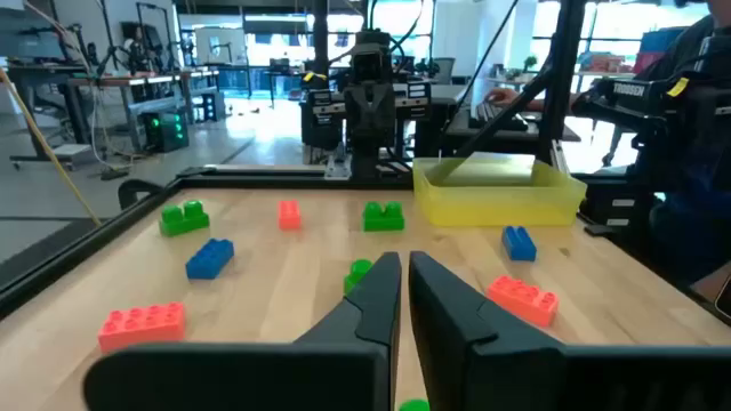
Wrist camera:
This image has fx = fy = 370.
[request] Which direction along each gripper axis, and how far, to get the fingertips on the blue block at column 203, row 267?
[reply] left: 0.201 m, down: 0.154 m, forward: 0.279 m
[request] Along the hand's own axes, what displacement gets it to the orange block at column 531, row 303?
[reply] right: 0.152 m, down: 0.159 m, forward: 0.218 m
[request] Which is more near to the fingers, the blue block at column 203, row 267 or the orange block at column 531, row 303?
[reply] the orange block
